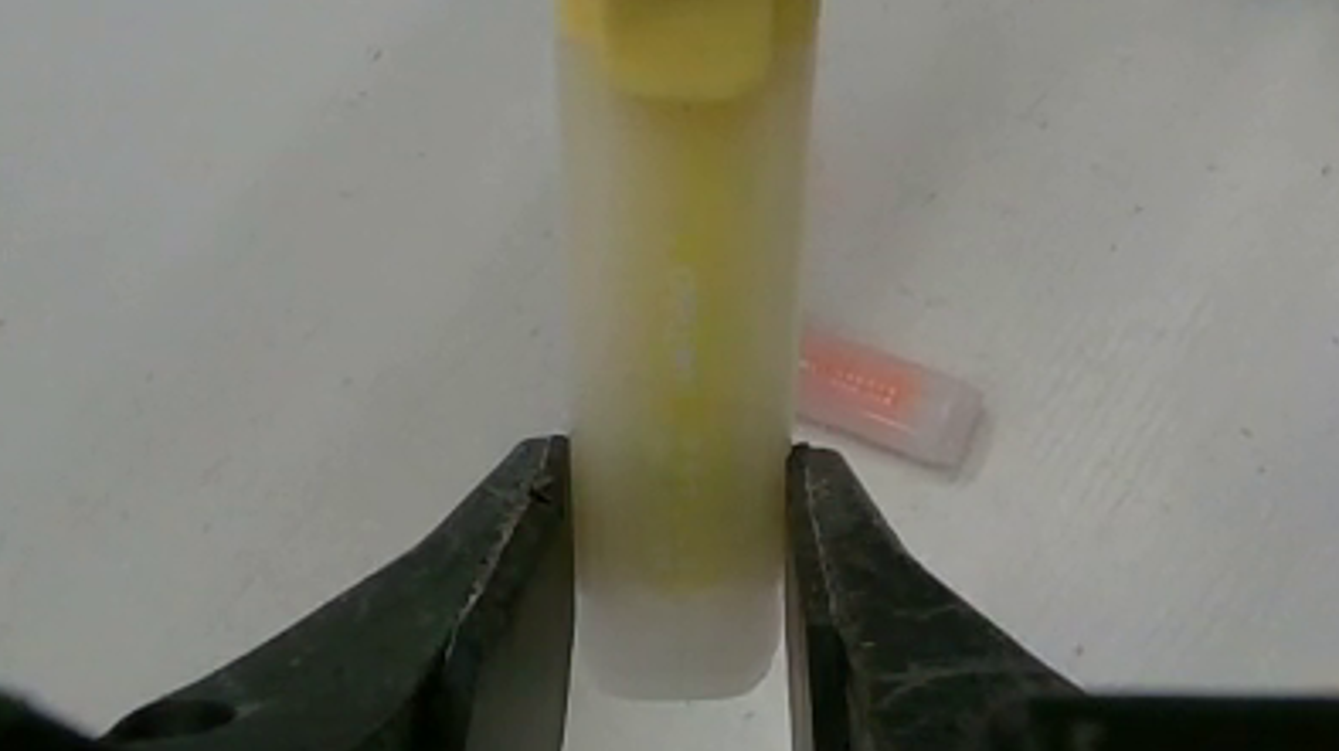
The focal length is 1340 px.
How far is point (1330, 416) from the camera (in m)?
0.336
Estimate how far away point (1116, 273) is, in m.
0.362
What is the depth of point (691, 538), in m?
0.139
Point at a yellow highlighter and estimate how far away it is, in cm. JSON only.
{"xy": [684, 69], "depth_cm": 10.8}
